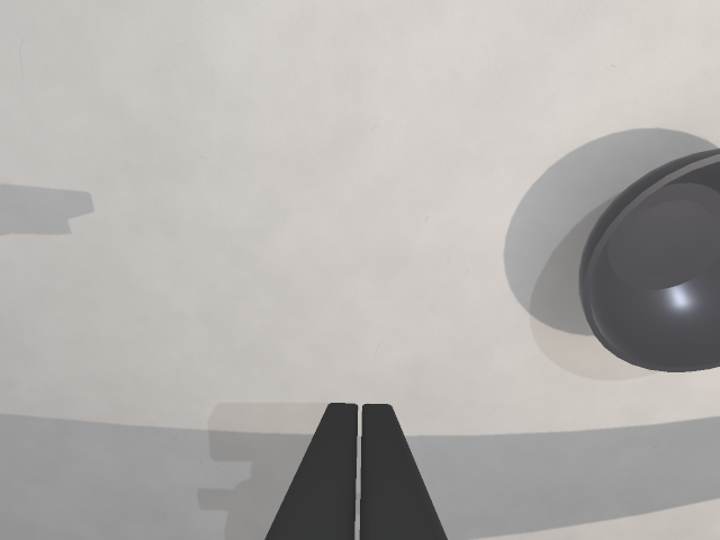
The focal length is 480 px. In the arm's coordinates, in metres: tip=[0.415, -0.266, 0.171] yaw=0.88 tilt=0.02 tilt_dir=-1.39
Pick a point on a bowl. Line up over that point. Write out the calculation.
Bowl: pixel (658, 268)
Where the gripper would land: (370, 179)
Offset right in the image ≈ 0.149 m
Offset up in the image ≈ -0.042 m
Image right, in the arm's axes = (cos(yaw), sin(yaw)) = (cos(0.88), sin(0.88)) = (0.637, 0.771)
Image up, in the arm's axes = (-sin(yaw), cos(yaw)) = (-0.771, 0.637)
Move = offset right × image right + offset up × image up = 0.149 × (0.637, 0.771) + (-0.042) × (-0.771, 0.637) = (0.127, 0.088) m
Goal = tip + move = (0.415, -0.266) + (0.127, 0.088) = (0.542, -0.178) m
Length of the move = √(0.127² + 0.088²) = 0.155 m
Lined up already (within 0.02 m)? 0.155 ≥ 0.02, so no
